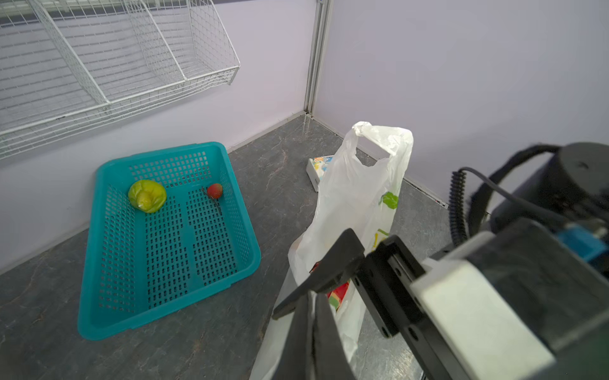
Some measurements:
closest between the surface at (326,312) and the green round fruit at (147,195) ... the surface at (326,312)
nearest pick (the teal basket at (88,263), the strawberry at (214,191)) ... the teal basket
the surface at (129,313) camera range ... 38.0 cm
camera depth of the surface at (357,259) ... 15.4 cm
